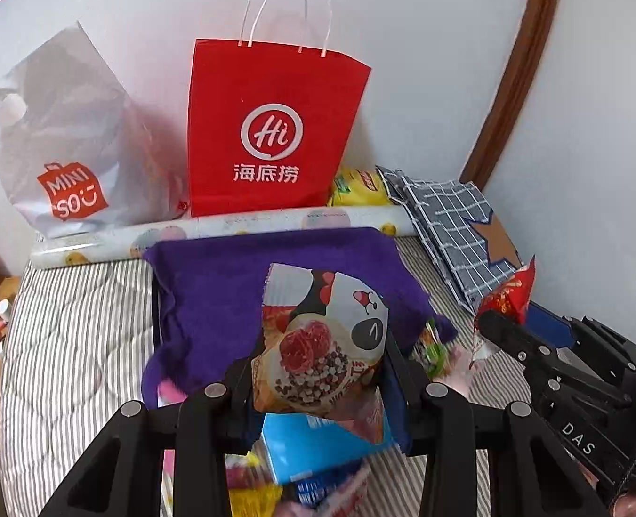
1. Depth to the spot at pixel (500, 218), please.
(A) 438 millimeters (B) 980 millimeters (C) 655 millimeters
C
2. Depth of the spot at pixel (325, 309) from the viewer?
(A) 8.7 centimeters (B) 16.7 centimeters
A
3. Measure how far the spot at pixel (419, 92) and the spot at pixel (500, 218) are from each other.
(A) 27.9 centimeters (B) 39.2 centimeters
B
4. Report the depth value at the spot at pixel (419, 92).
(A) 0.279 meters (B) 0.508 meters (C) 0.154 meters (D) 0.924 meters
B
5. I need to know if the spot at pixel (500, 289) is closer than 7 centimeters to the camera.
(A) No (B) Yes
A
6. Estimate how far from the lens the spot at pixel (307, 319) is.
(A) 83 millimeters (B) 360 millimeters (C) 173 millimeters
A
